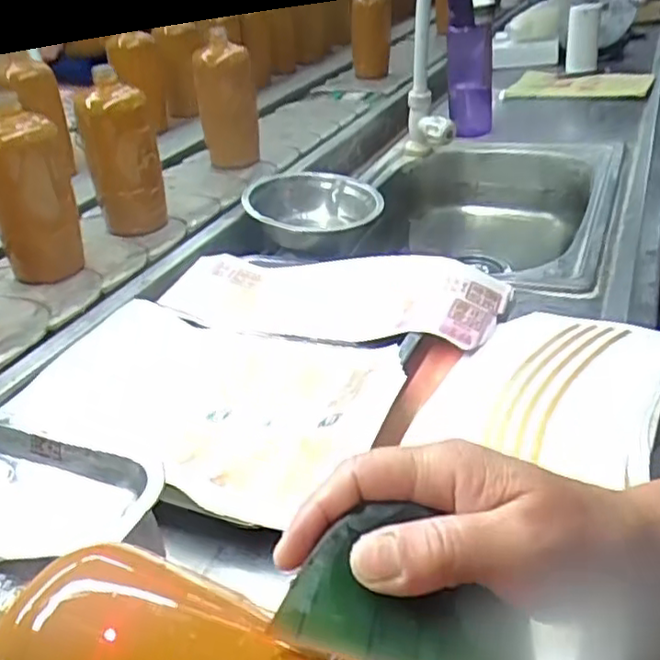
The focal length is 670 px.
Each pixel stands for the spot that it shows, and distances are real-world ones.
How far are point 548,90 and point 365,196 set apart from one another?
76.2cm

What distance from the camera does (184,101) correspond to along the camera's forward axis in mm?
1377

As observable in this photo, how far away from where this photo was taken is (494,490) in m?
0.234

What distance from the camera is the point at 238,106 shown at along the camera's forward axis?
104.1 centimetres

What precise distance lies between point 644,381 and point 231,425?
0.359 metres

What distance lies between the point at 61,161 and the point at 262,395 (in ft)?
1.255

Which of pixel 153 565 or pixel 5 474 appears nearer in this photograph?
pixel 153 565

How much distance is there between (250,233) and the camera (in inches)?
31.25

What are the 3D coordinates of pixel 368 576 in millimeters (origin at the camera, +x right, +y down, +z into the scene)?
(13, 82, 223)

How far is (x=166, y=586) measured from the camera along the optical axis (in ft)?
0.825

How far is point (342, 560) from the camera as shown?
232 millimetres

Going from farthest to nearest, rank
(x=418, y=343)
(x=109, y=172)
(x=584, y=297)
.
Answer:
1. (x=109, y=172)
2. (x=584, y=297)
3. (x=418, y=343)

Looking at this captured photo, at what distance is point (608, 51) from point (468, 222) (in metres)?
0.742

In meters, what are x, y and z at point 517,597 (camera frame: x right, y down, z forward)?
(0.062, 0.089, 0.223)

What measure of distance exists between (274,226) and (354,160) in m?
0.439

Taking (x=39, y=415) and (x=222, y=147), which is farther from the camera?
(x=222, y=147)

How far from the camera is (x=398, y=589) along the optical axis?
22.2 cm

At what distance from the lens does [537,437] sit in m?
0.505

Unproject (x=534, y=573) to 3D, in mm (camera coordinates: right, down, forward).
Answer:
(67, 79, 219)

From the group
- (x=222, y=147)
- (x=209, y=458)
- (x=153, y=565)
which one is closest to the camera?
(x=153, y=565)

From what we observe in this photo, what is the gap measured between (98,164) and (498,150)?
2.092ft

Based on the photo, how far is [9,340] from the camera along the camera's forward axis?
2.089 feet

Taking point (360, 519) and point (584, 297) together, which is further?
point (584, 297)
